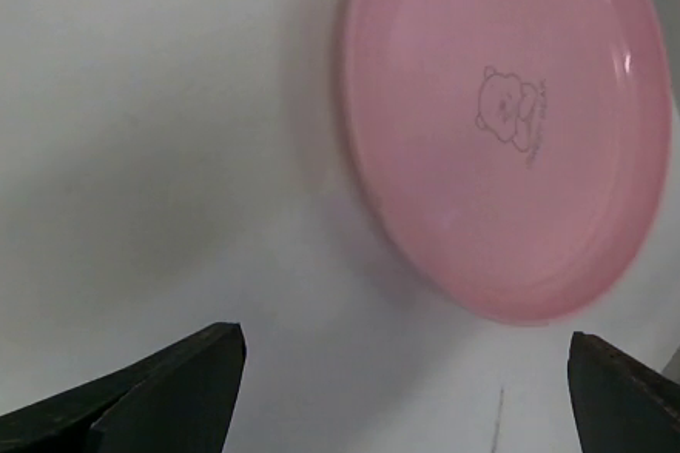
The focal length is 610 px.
Is the pink plate near <506, 76> right of the gripper or left of it?
Answer: With respect to the fingers, the pink plate near <506, 76> is located on the right.
How far does the hand have to reach forward to get level with the pink plate near <506, 76>? Report lengths in cm. Roughly is fine.
Answer: Along where the gripper points, the separation between its tips and the pink plate near <506, 76> is 17 cm.
